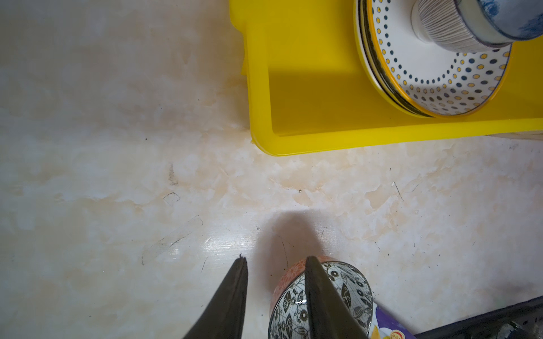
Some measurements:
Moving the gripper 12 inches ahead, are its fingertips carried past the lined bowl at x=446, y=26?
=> Yep
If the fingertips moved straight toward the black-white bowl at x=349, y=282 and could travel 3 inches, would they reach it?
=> Nope
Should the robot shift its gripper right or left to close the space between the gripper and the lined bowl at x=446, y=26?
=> right
